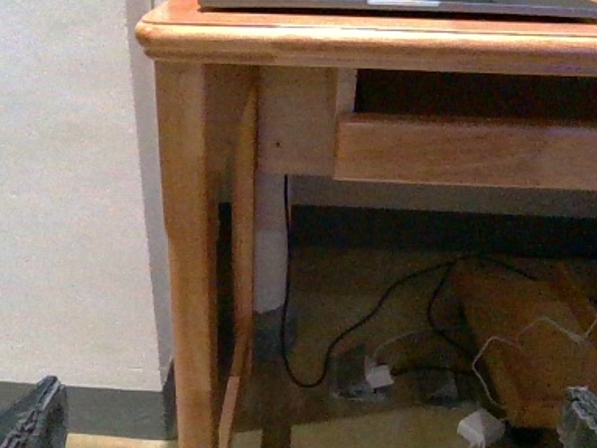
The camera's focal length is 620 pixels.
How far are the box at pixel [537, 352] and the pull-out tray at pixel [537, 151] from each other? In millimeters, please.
approx 788 mm
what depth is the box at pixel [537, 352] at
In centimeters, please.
Looks like 113.9 cm.
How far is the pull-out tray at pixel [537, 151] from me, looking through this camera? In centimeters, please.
Estimated at 45.3 cm.
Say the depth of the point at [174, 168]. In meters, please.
I'd estimate 0.485 m.
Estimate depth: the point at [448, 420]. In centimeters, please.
Close to 111.1 cm.
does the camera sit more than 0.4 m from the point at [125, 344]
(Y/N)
Y
